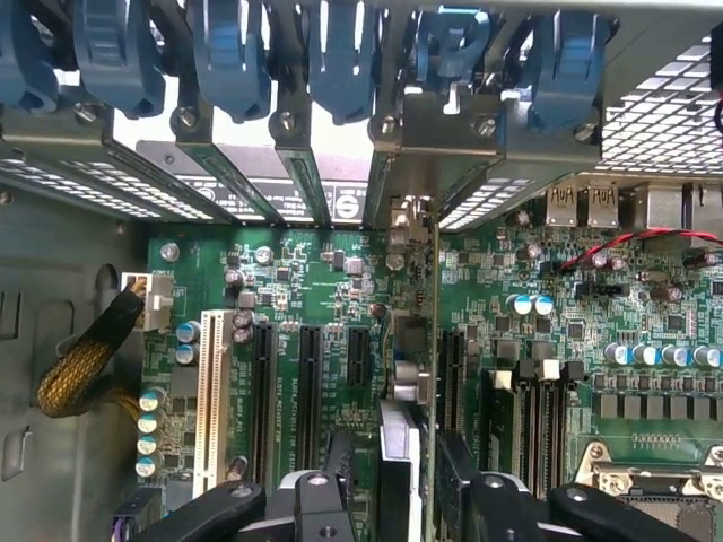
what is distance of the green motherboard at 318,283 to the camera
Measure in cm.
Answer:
Approx. 20 centimetres.
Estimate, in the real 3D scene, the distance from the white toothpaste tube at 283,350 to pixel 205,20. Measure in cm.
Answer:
This photo doesn't show any white toothpaste tube.
